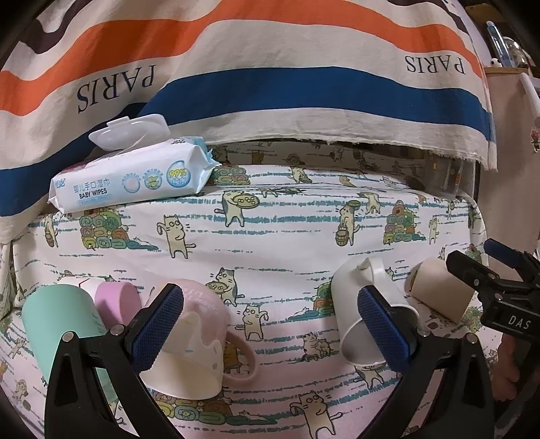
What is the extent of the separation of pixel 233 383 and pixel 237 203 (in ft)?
0.580

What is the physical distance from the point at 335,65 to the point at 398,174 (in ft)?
0.967

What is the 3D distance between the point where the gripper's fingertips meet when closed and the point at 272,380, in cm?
11.6

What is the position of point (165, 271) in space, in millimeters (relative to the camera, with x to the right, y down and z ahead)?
(-122, 54, 219)

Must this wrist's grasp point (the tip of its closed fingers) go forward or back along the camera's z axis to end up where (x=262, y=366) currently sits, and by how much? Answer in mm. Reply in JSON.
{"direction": "forward", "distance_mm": 44}

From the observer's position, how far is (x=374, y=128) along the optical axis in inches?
10.11

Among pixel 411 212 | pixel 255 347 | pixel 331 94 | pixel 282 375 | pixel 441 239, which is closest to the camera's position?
pixel 282 375

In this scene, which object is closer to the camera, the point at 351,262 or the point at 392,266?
the point at 351,262

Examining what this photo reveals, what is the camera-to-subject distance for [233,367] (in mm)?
172

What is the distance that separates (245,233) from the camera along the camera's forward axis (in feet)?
0.719

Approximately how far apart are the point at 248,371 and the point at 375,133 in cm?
34.9

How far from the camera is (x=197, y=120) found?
24.7 centimetres

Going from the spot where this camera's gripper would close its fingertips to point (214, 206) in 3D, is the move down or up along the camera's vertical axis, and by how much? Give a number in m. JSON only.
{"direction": "up", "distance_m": 0.055}

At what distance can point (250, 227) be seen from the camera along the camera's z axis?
0.220 metres

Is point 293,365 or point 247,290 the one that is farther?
point 247,290

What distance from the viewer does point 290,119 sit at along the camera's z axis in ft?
0.849

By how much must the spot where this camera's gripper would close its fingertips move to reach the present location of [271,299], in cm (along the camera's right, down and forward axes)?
(0.4, 5.8, 12.1)

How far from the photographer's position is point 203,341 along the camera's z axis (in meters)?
0.126

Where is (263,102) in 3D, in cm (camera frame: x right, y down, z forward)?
(-0.8, -17.1, 25.3)

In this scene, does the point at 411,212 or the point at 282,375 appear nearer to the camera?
the point at 282,375

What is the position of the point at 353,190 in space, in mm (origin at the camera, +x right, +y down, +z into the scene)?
(115, -47, 264)

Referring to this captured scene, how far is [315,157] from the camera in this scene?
37.7 cm

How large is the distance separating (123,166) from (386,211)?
0.321 metres

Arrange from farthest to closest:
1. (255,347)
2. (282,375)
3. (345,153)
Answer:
1. (345,153)
2. (255,347)
3. (282,375)

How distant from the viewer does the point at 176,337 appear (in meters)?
0.116

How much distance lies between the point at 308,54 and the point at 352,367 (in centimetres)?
38.8

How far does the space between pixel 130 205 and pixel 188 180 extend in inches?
2.97
